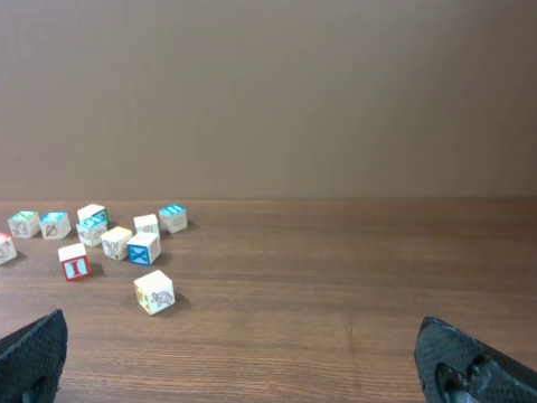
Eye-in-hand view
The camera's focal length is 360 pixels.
Operator: my fingertips and the cream cube located at (116, 236), less than 0.2 metres apart? (yes/no)
Robot: No
